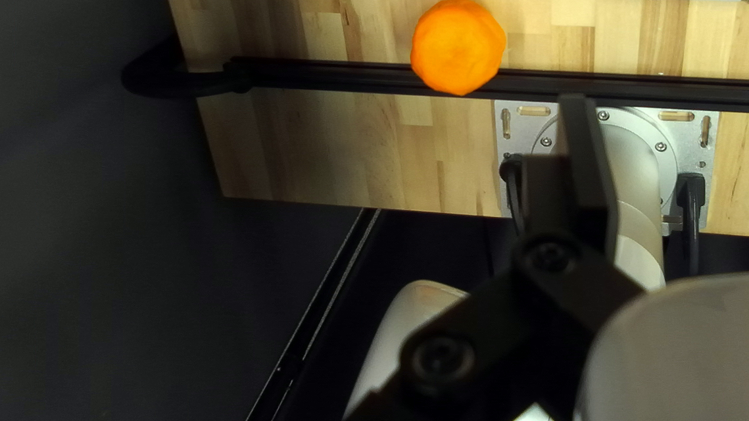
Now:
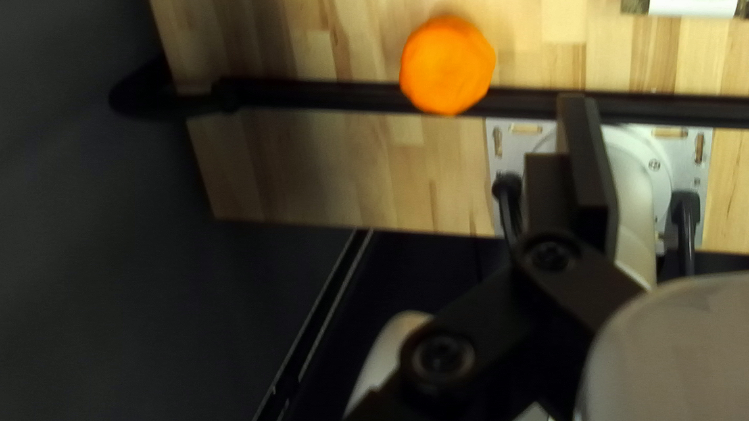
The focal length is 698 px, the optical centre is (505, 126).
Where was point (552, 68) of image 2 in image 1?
[561, 50]
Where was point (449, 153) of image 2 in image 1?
[458, 134]
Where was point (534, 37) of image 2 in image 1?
[543, 19]
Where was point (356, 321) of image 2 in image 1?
[361, 303]
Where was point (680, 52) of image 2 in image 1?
[688, 36]
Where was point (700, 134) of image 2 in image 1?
[706, 117]
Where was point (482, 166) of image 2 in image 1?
[490, 147]
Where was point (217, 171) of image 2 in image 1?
[228, 151]
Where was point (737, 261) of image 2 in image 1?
[741, 244]
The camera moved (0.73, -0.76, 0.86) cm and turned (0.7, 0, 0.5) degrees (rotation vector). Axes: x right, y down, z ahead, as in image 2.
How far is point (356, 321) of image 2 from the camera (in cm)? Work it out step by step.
Same point in image 1: (361, 303)
Lens distortion: small
Corrected for the turn = (361, 303) rotated by (-0.7, 0, -0.5) degrees = (362, 313)
Disparity in y = 313 - 321 = -8 px, too small to triangulate
Depth by eye ~ 96.6 cm
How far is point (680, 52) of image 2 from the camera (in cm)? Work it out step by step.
Same point in image 1: (688, 36)
Lens distortion: small
Corrected for the turn = (688, 36) rotated by (-0.7, 0, -0.5) degrees = (687, 43)
Disparity in y = 43 - 52 = -9 px, too small to triangulate
Depth by eye ~ 53.8 cm
